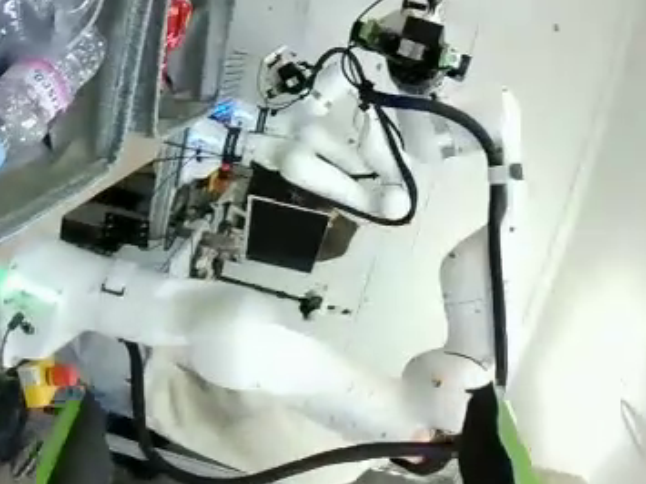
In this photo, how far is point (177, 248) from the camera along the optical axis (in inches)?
81.60

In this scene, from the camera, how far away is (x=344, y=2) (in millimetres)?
3366

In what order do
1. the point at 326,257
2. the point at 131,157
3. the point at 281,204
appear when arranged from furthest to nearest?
the point at 326,257 > the point at 281,204 > the point at 131,157

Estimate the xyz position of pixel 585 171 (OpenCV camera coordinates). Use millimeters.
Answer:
(1507, -393, 3584)

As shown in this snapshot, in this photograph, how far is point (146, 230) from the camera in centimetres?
199.7

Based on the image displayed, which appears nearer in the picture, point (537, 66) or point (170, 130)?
point (170, 130)

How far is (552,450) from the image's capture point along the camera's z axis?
316.0 cm

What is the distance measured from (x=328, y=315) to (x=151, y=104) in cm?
331.5

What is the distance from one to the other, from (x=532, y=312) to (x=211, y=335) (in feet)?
10.664

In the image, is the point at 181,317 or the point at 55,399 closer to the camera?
the point at 181,317

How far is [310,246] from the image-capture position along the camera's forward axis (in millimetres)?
2973

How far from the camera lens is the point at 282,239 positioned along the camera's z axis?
2.959 meters

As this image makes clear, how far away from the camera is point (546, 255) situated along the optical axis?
3701 millimetres

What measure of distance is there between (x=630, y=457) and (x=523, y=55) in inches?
84.71

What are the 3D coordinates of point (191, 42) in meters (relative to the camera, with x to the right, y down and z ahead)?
(-0.177, -0.276, 0.874)

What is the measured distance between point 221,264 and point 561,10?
233.1 cm

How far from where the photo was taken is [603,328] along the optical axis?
120.20 inches

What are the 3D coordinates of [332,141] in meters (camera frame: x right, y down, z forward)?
(0.033, -0.332, 2.167)

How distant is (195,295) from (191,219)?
4.336ft

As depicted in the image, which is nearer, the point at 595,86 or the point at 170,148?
the point at 170,148

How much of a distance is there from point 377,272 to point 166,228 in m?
2.023

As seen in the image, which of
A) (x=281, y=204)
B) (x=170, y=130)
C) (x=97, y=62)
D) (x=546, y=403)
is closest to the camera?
(x=97, y=62)

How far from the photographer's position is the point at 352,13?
133.18 inches
